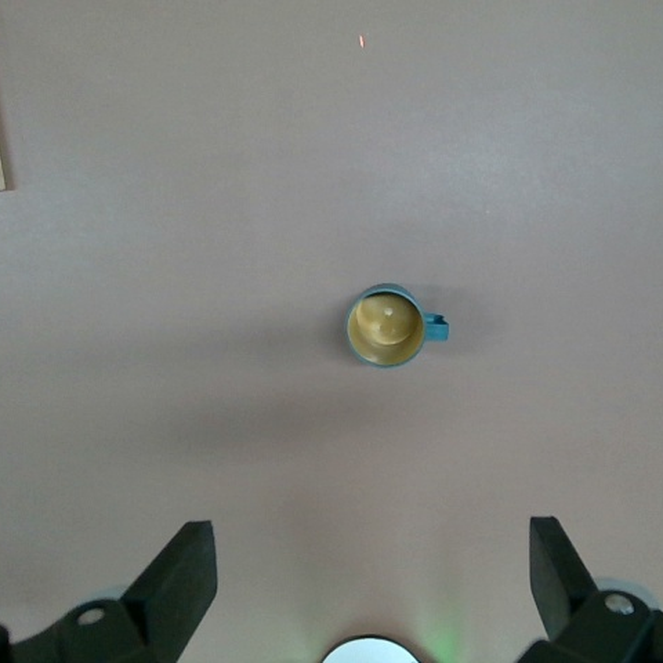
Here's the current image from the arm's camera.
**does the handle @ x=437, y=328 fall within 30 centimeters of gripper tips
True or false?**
False.

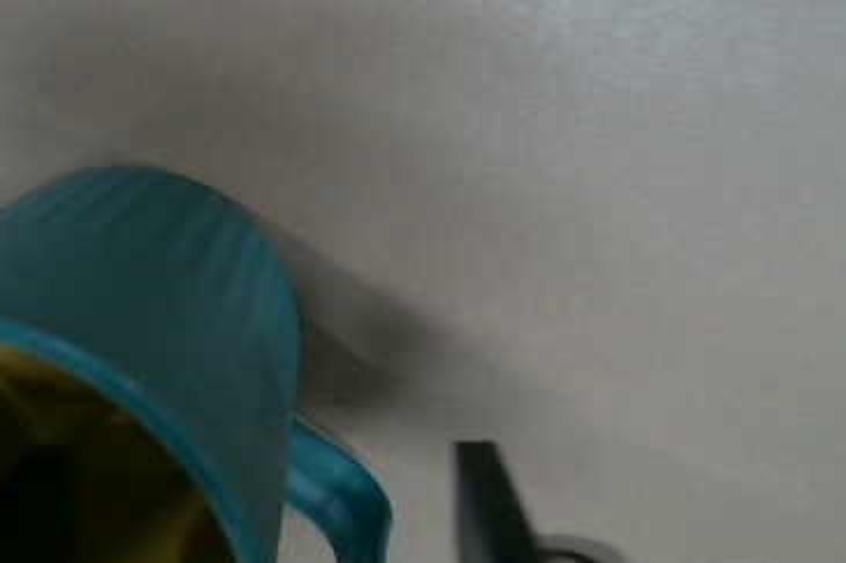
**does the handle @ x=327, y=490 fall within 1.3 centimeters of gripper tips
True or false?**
False.

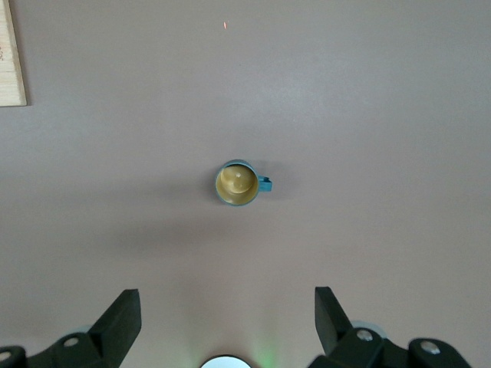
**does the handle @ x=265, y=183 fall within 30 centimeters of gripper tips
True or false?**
False.

